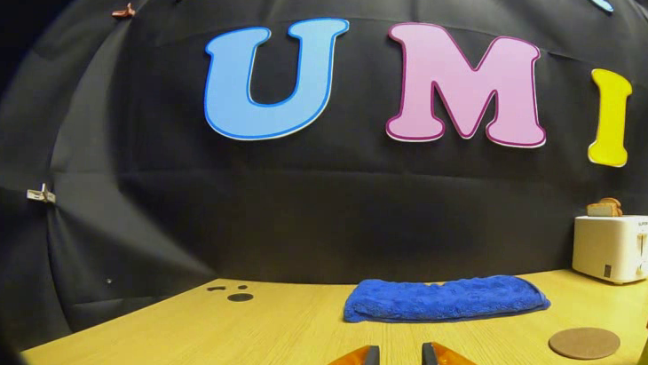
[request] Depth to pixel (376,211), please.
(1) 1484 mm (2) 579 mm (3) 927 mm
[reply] (2)
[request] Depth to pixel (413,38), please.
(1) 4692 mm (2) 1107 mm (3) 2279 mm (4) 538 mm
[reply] (4)
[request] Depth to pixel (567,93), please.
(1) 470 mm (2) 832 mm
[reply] (1)
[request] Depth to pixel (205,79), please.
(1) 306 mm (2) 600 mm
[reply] (2)
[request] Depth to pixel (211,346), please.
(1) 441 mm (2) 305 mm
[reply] (2)
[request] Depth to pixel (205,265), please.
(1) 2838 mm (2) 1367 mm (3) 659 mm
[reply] (3)
